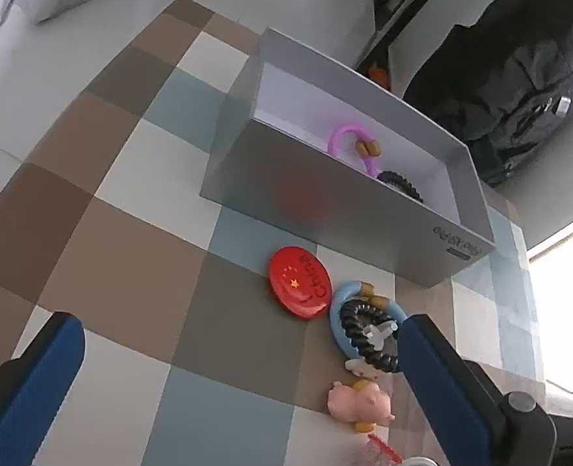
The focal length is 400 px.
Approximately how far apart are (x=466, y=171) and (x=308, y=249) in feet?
0.468

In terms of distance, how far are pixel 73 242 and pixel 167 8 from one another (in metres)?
0.227

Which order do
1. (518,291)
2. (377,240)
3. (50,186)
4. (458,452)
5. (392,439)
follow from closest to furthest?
(458,452), (50,186), (392,439), (377,240), (518,291)

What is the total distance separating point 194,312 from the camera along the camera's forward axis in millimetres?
177

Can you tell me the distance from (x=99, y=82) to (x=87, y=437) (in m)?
0.194

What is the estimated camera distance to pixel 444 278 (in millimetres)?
264

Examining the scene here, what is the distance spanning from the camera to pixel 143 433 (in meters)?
0.139

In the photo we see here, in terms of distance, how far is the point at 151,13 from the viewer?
3.058 ft

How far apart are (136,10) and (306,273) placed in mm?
1021

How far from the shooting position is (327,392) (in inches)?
7.60

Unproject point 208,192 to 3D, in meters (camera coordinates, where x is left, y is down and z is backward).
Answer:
(0.041, -0.021, -0.207)

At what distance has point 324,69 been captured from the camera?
24.4 centimetres

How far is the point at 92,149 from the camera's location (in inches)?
7.36

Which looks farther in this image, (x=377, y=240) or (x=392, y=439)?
(x=377, y=240)

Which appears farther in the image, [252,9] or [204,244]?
[252,9]

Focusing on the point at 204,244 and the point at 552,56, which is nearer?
the point at 204,244

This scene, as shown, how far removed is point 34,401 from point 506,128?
1.992 ft

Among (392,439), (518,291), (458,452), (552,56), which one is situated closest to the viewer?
(458,452)

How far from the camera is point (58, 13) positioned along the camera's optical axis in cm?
74.8

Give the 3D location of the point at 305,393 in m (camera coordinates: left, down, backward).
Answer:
(-0.011, 0.079, -0.187)

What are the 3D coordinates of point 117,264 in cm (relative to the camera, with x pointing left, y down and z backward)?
(7.5, 1.5, -16.8)

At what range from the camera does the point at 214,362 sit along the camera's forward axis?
0.560 ft

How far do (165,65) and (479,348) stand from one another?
1.012 ft
